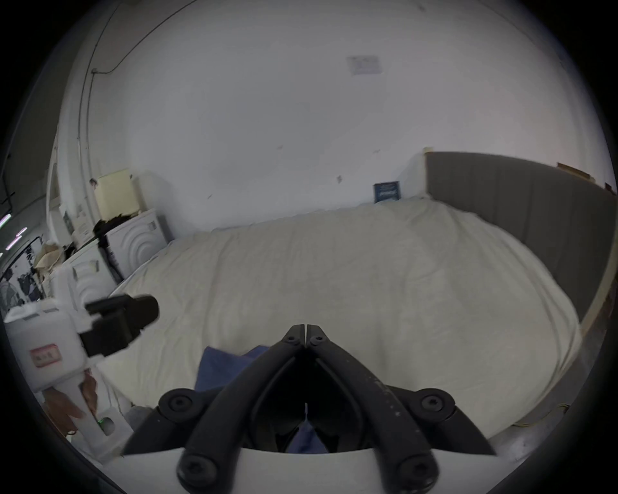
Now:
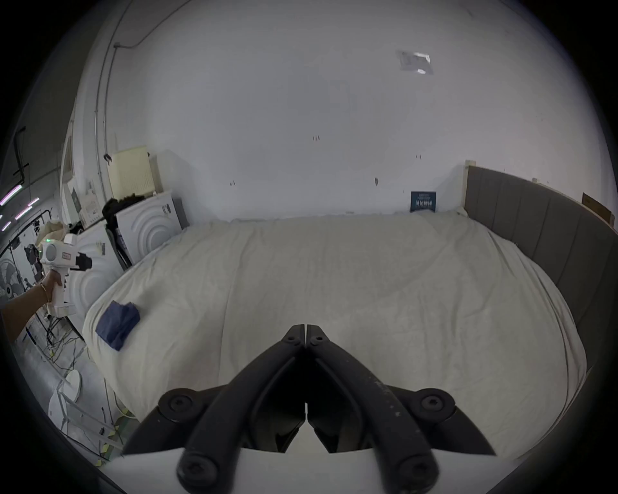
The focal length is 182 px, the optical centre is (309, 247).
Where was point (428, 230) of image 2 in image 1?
[387, 215]
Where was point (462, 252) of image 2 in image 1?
[417, 229]
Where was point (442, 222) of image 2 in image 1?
[403, 206]
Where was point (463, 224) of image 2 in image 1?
[423, 205]
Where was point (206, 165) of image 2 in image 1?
[184, 181]
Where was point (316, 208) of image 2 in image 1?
[287, 210]
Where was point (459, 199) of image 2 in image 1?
[421, 185]
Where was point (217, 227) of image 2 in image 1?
[199, 237]
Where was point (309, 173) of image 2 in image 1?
[277, 179]
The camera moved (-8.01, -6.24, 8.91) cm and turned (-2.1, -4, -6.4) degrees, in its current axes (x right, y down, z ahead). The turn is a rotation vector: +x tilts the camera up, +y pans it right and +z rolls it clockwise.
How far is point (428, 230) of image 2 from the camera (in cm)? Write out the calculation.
In image 1: (387, 215)
Lens distortion: too large to triangulate
Depth by eye ≈ 70.3 cm
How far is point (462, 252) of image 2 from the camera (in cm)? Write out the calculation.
In image 1: (417, 229)
Lens distortion: too large to triangulate
Depth by eye ≈ 49.9 cm
